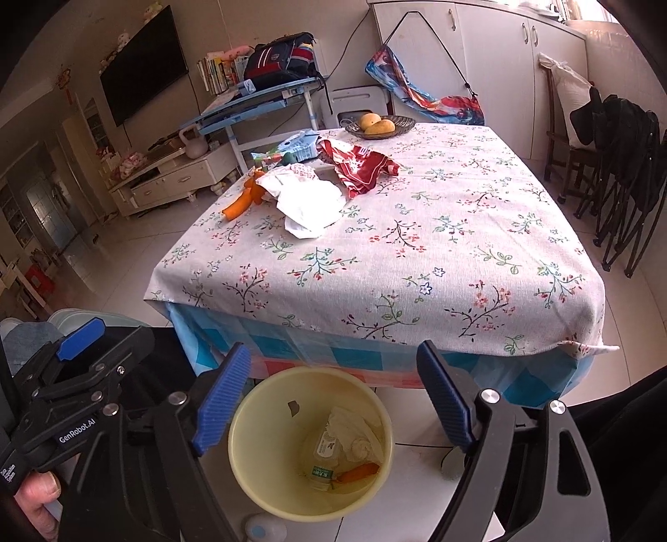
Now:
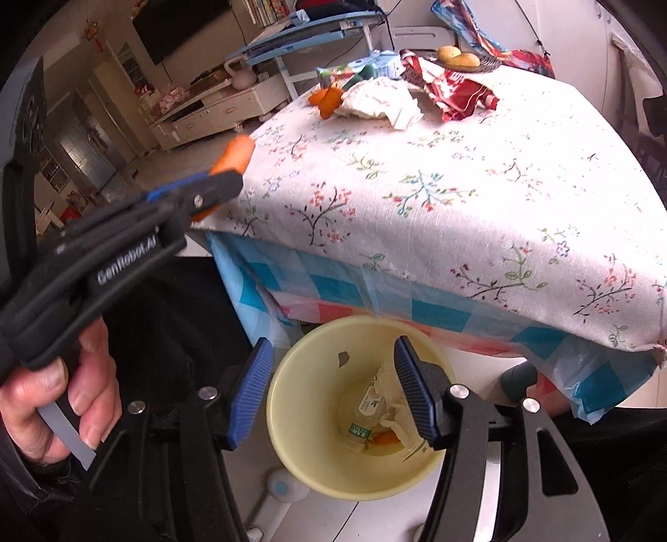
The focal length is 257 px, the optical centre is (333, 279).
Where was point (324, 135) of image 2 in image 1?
[253, 221]
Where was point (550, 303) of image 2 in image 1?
[432, 332]
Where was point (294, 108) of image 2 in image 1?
[233, 192]
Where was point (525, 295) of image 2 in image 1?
[406, 330]
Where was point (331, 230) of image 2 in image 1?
[255, 300]
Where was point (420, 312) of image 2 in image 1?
[343, 358]
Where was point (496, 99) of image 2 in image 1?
[397, 166]
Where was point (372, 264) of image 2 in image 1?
[288, 323]
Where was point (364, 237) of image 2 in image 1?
[278, 303]
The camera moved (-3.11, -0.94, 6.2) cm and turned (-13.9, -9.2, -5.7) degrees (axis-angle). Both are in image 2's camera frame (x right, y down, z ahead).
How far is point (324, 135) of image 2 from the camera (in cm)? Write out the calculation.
In image 1: (253, 221)
Lens distortion: too large to triangulate
Estimated depth: about 22.3 cm
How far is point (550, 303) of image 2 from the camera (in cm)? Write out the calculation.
In image 1: (432, 332)
Lens distortion: too large to triangulate
Estimated depth: about 11.6 cm
